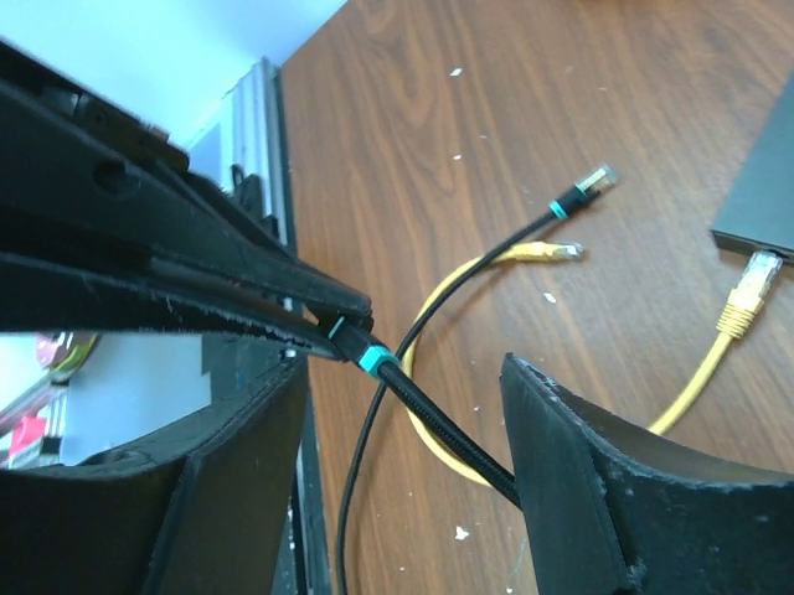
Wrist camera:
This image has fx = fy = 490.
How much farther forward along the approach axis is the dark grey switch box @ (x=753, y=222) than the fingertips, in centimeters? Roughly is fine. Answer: 10 cm
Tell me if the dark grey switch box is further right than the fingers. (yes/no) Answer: Yes
